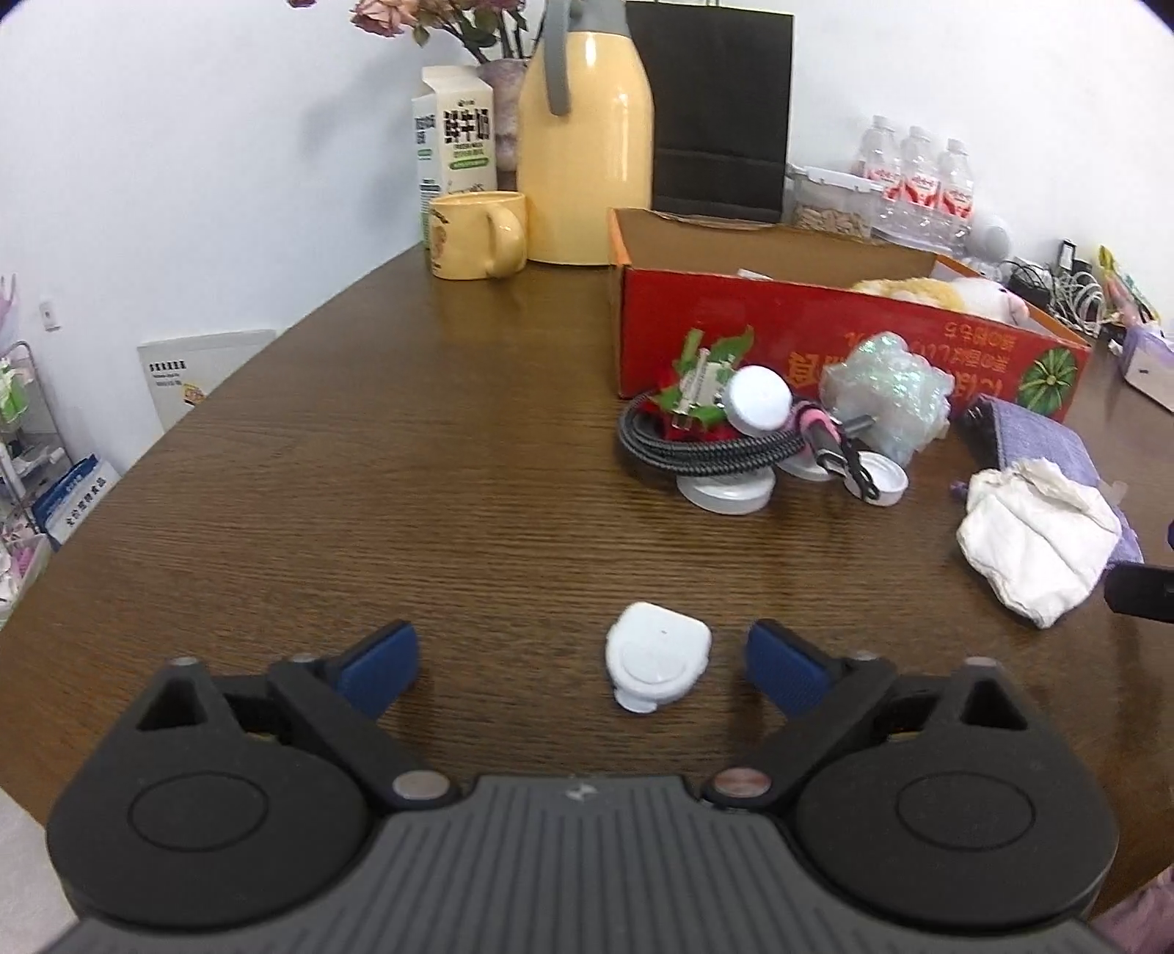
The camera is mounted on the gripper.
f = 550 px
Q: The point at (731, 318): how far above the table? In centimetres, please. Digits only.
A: 5.2
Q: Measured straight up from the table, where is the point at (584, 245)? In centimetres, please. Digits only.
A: 2.4
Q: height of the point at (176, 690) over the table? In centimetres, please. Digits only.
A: 6.6
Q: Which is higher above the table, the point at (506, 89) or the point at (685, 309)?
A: point at (506, 89)
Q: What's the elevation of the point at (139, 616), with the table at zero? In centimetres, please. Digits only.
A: 0.0
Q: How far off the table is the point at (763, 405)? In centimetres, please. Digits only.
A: 3.5
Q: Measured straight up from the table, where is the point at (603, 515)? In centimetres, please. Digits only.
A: 0.0
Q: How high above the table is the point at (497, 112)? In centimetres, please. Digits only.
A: 17.0
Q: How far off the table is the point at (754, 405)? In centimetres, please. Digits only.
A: 3.5
